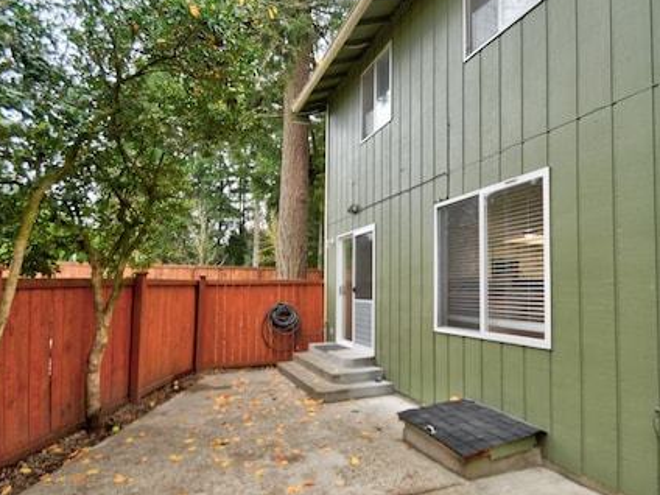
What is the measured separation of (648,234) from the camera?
7.59 ft

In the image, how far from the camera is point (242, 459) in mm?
3410

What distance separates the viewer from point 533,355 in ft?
10.1

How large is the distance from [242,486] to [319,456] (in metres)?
0.66

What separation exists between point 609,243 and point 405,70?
3523 mm

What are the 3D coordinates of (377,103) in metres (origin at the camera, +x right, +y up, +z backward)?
(0.70, 2.01, -6.14)

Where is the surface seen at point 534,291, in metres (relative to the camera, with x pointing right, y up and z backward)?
(1.58, -0.34, -3.19)

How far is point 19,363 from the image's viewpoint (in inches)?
138

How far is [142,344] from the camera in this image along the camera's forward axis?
5.33 m

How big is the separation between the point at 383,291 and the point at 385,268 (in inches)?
12.0

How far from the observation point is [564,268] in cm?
289

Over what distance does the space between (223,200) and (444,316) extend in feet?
55.2

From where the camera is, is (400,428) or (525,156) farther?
(400,428)

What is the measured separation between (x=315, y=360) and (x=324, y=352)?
7.1 inches

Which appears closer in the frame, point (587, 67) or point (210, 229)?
point (587, 67)

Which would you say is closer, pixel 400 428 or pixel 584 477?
pixel 584 477

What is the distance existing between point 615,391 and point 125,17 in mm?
4185

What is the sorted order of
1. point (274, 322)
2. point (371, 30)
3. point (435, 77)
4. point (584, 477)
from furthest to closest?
point (274, 322), point (371, 30), point (435, 77), point (584, 477)

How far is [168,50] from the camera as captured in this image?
3609 millimetres

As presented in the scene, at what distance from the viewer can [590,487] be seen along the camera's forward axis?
2.54m

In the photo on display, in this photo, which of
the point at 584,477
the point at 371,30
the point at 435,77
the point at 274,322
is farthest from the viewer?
the point at 274,322

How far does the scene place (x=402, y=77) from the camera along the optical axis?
533 cm

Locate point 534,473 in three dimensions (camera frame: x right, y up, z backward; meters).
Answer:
(1.41, -1.55, -2.81)
